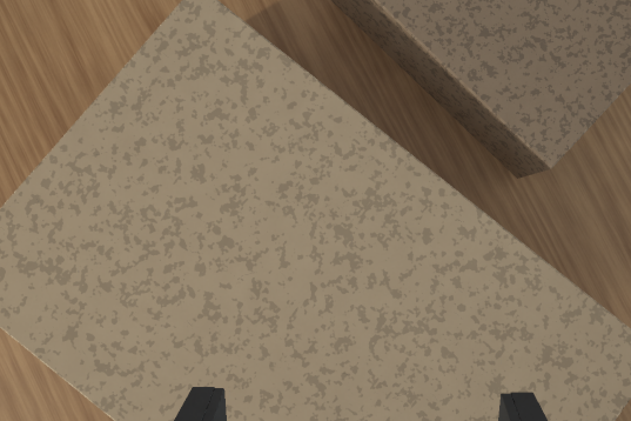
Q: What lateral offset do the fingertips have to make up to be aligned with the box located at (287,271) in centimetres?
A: left: 3.0
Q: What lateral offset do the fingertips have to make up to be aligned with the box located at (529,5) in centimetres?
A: right: 7.3
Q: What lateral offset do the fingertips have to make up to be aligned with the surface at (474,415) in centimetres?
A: right: 4.4
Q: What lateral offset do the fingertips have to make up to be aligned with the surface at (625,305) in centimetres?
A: right: 13.4
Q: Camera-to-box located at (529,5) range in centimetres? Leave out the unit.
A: 26.0
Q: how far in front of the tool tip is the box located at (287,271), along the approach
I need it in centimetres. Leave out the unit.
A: 8.7
